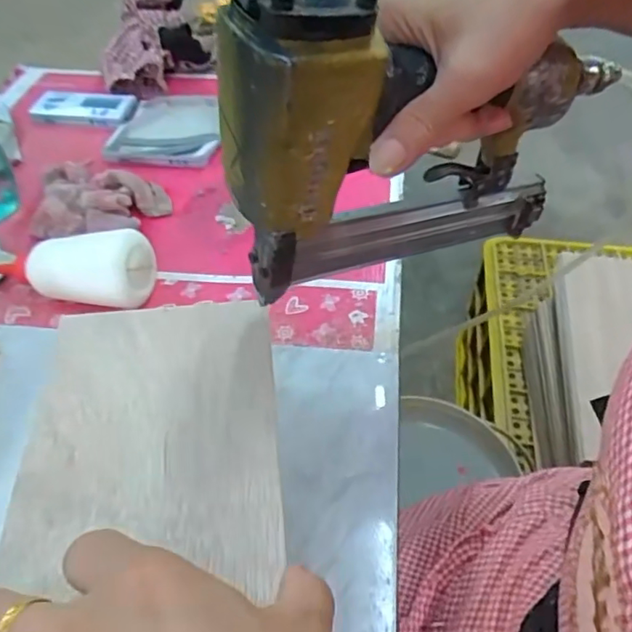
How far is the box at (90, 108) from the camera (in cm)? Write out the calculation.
Edges: (32, 105), (134, 112)
True span: about 13.1 cm
Span in the image = sqrt((134 - 32)^2 + (112 - 105)^2) = 102 px
Focal length: about 570 px
Distance = focal length * true span / span in the image = 570 * 13.1 / 102 = 73.2 cm
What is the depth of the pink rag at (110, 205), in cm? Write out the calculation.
Edges: (31, 222), (172, 205)
True span: about 14.7 cm
Span in the image = sqrt((172 - 31)^2 + (222 - 205)^2) = 142 px
Distance = focal length * true span / span in the image = 570 * 14.7 / 142 = 59.0 cm
